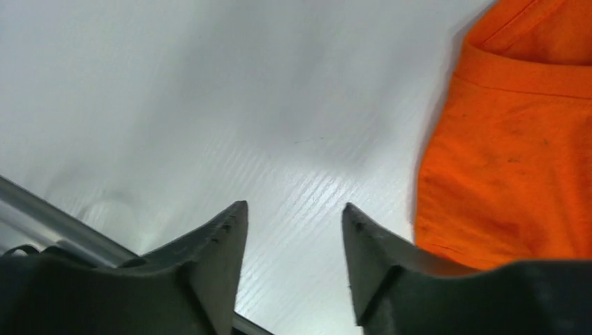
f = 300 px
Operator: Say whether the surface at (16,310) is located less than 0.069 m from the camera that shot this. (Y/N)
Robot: Y.
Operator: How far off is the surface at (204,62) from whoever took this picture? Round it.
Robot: ~0.19 m.
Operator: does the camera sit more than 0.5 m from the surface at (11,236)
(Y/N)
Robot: N.
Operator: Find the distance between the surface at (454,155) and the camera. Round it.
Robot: ~0.19 m.
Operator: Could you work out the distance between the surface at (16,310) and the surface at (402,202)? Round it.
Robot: ~0.20 m.
